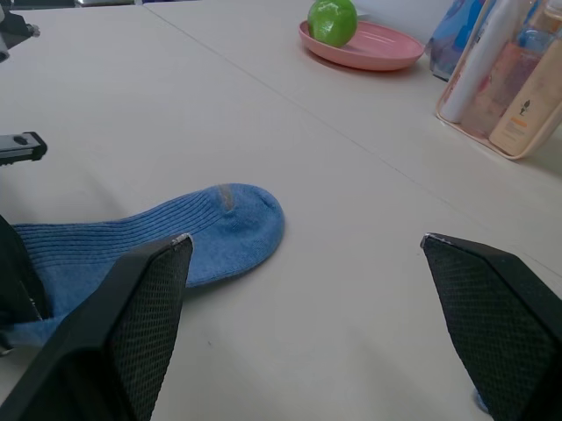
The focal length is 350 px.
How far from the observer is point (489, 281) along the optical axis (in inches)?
2.84

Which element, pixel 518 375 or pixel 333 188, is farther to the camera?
pixel 333 188

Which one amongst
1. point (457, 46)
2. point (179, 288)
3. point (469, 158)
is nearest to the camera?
point (179, 288)

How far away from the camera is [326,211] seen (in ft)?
0.829

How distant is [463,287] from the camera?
8.2 centimetres

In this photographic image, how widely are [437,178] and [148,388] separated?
30.6 cm

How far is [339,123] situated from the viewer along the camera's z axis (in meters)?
0.362

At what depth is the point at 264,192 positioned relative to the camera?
24.7 cm

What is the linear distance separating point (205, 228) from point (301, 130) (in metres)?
0.164

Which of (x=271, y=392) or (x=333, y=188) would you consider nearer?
(x=271, y=392)

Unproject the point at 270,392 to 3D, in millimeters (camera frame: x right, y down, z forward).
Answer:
(-4, 83, 154)

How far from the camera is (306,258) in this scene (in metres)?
0.217

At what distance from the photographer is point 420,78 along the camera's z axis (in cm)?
50.7

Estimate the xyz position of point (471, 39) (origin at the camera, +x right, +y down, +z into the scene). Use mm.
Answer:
(204, -180, 359)

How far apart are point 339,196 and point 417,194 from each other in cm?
7.3

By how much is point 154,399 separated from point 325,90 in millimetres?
404

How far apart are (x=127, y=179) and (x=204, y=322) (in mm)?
131

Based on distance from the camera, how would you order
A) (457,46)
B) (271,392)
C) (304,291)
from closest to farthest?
(271,392) < (304,291) < (457,46)

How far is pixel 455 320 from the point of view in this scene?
3.37 inches

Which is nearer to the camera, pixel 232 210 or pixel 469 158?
pixel 232 210

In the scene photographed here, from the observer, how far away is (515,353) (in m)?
0.065

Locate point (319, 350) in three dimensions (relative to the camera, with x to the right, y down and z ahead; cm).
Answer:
(2.0, 7.2, 17.4)

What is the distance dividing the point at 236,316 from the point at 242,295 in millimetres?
13
